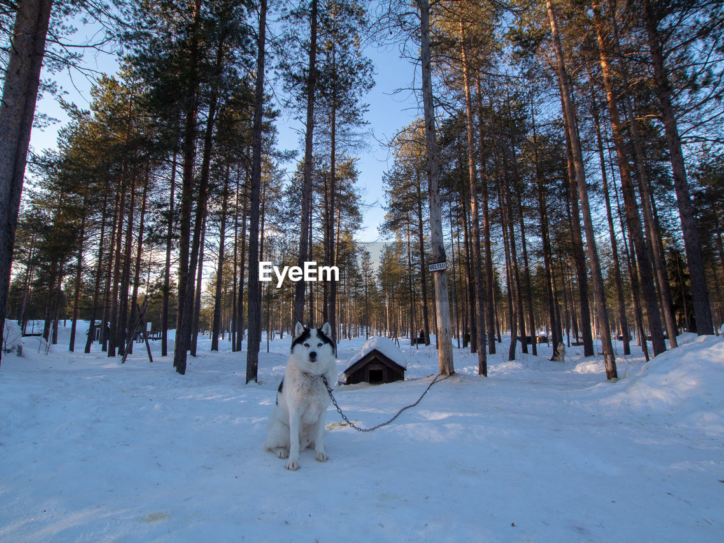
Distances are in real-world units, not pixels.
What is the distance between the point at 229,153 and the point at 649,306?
16.2 metres

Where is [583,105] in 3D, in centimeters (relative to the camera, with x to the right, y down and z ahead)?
(728, -546, 1021)

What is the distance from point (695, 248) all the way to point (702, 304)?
5.03ft

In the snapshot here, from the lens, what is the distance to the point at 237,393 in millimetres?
7515

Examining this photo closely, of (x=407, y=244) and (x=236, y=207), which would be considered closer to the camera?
(x=236, y=207)

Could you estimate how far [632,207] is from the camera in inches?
403

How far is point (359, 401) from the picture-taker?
22.2 ft

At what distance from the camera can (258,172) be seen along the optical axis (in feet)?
34.2

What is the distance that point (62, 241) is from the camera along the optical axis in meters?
16.7

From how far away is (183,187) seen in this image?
12473 millimetres

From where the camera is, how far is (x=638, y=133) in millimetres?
11078

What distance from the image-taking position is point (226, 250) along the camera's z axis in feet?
70.9

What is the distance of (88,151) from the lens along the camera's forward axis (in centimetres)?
1662

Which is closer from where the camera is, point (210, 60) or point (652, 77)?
point (652, 77)

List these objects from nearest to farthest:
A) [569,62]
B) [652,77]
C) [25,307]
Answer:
[652,77], [569,62], [25,307]

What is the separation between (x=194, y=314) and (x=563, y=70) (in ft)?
64.2

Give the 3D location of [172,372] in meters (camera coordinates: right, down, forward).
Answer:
(-7.17, 3.82, 11.71)

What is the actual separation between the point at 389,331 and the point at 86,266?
4392cm

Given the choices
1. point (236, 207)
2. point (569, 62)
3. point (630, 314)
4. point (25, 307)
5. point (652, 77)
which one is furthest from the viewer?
point (630, 314)

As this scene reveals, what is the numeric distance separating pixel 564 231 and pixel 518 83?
1222cm

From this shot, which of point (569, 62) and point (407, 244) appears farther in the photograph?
point (407, 244)

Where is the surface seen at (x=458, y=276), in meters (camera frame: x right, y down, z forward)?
(11.16, 0.62, 36.08)

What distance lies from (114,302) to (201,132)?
11984 millimetres
